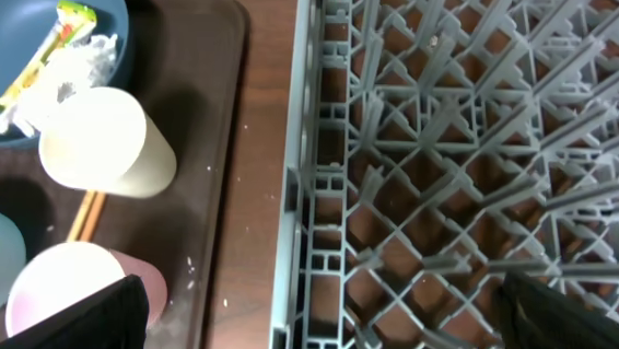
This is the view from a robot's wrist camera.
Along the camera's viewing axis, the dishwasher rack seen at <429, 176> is 31.7 centimetres out.
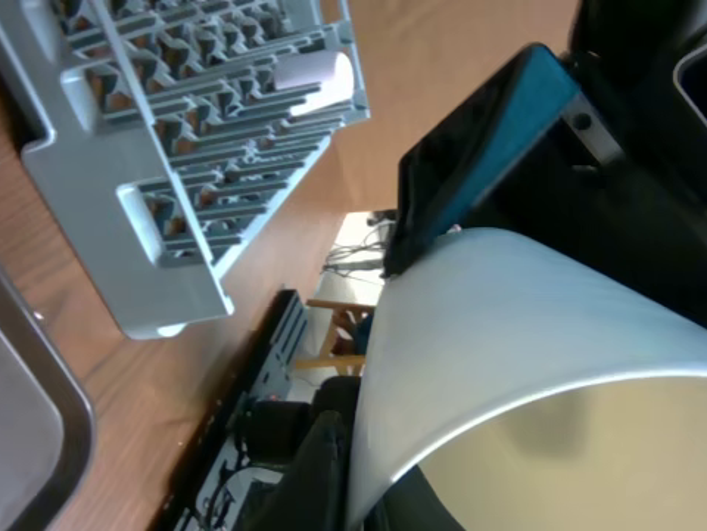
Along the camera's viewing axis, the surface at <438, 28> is 72.8 centimetres out.
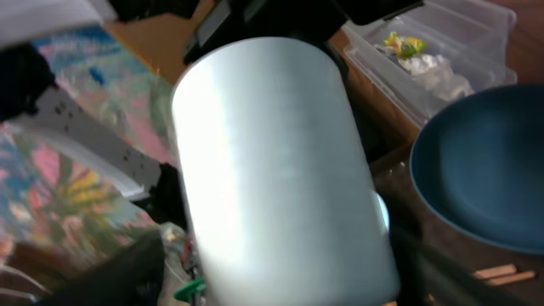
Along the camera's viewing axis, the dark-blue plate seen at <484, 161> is 33.6 centimetres out.
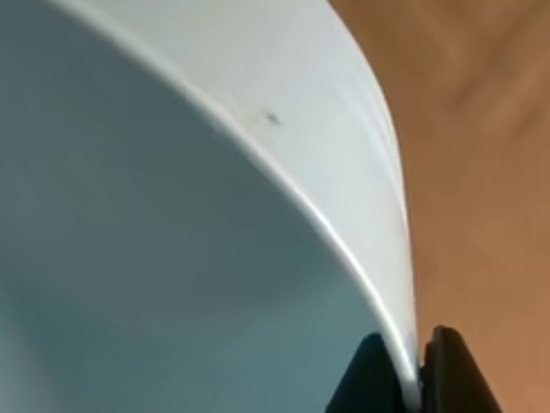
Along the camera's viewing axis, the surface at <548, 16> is 26.3 centimetres out.
